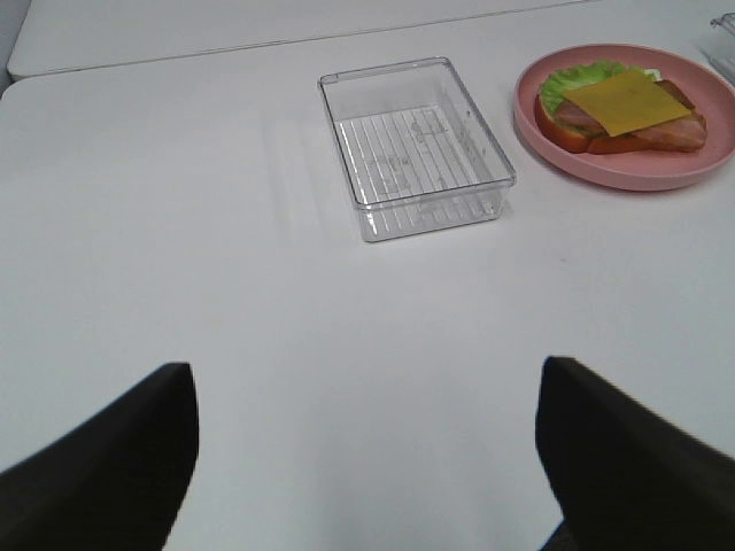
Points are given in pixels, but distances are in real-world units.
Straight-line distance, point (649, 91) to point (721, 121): 7.4 cm.
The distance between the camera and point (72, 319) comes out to 43.1 cm.
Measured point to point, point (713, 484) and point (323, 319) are 36.2 cm apart.
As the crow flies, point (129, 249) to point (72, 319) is 7.3 cm.
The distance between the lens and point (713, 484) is 7.2 cm.
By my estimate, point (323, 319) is 42.5 cm from the camera.
